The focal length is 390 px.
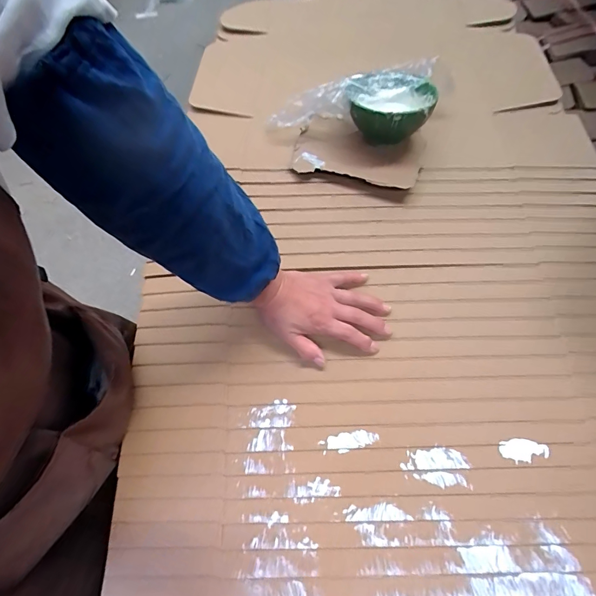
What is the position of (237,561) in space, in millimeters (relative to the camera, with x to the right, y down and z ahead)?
(-66, 285, 421)

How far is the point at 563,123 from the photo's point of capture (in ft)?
2.275

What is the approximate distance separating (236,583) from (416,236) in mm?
475

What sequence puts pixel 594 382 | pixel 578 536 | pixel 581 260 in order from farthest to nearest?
pixel 581 260 > pixel 594 382 > pixel 578 536

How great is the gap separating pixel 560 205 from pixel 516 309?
18.9 centimetres

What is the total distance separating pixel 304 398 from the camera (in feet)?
1.564

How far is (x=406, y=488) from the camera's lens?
0.433 m

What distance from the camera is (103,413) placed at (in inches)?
16.37

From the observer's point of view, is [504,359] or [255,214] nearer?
[255,214]

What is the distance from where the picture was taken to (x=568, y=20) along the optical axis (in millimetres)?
1272

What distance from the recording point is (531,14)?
1382 mm

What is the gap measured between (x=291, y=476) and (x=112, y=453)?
0.217 meters

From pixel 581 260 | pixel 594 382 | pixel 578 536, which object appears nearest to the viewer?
pixel 578 536

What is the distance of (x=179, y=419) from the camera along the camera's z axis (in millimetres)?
482

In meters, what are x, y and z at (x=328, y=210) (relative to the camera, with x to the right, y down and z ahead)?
(0.046, -0.130, 0.581)

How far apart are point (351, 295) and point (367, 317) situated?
0.111 feet

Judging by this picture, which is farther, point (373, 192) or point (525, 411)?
point (373, 192)

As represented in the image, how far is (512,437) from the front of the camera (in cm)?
44.6

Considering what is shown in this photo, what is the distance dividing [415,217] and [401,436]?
30.6 centimetres

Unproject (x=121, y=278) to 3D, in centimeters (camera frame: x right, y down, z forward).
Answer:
(-27.8, -3.0, 61.3)

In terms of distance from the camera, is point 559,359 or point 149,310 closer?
point 559,359

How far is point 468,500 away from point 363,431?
130 mm

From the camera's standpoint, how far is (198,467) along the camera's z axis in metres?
0.461
